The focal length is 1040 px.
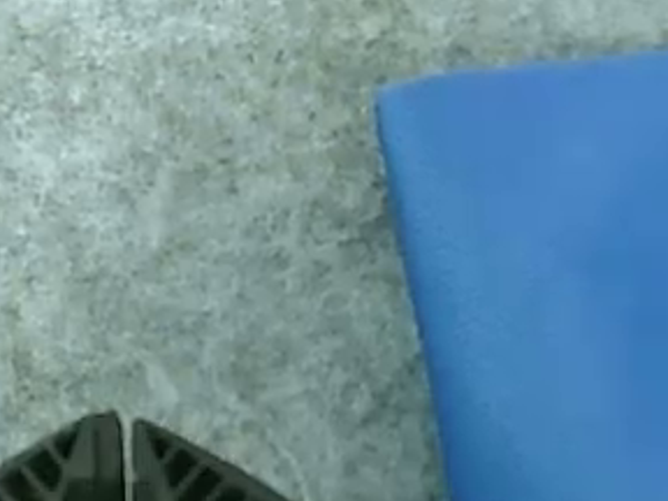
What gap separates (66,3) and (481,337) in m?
0.083

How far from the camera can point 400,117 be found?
0.153 metres

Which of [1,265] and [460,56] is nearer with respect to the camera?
[1,265]

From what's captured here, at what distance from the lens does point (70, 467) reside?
0.111 meters

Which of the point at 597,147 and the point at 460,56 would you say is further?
the point at 460,56

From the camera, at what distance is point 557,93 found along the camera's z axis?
154 millimetres

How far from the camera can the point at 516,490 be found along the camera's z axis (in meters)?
0.139

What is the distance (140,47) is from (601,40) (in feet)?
0.247

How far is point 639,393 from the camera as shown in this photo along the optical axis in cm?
14.2

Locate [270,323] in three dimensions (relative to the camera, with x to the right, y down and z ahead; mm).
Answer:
(-10, 11, 162)

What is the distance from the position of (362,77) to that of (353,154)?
0.042ft

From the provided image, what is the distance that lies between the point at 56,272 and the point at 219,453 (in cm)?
3.7

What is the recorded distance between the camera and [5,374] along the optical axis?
0.152 metres

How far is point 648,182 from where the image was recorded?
15.1cm

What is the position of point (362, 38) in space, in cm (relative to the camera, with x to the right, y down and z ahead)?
(0.5, -3.4, 17.2)

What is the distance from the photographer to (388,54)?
0.173m

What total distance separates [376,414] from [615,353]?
0.037 meters

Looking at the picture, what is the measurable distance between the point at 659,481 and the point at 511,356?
23mm

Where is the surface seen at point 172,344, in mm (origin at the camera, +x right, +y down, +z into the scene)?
(-24, 14, 158)

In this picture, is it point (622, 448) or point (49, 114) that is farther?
point (49, 114)

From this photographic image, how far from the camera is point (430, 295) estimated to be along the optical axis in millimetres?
147
